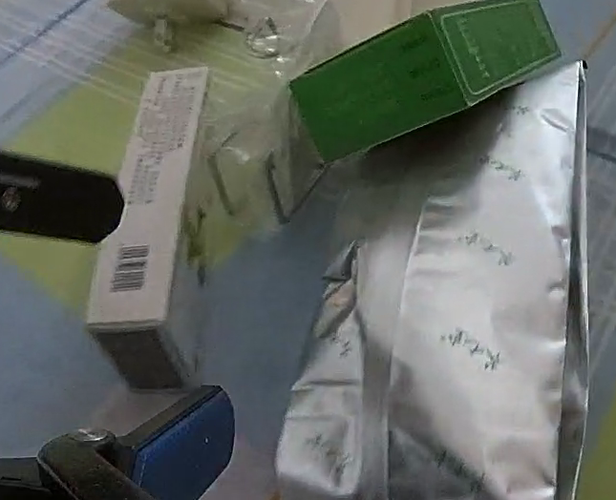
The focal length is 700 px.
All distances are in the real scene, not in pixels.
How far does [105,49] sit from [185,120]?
0.14 metres

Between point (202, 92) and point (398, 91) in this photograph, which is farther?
point (202, 92)

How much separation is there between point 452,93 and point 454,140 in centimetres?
2.4

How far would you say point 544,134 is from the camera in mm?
213

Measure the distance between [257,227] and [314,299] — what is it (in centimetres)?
4.1

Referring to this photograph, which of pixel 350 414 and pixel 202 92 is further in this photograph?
pixel 202 92

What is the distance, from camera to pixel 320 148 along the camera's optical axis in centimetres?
22.5

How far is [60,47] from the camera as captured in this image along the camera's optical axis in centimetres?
37.6

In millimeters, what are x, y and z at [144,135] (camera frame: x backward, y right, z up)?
(-257, -61, 41)

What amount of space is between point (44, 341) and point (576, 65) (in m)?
0.21

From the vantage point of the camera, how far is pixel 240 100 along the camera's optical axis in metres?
0.32

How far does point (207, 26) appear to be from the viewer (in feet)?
1.21

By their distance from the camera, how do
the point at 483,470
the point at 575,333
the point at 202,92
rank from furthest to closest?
the point at 202,92 > the point at 575,333 > the point at 483,470

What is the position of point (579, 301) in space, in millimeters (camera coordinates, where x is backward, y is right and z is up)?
(-182, 72, -14)

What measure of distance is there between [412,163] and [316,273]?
57 millimetres

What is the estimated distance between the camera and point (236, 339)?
24.1cm

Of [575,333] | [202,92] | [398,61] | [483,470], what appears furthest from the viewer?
[202,92]

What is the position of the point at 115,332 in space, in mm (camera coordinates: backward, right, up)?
(-208, -58, -24)

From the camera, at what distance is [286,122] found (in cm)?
22.9

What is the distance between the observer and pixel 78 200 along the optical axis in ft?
0.57

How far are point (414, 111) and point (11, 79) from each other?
260 mm

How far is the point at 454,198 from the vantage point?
0.661ft
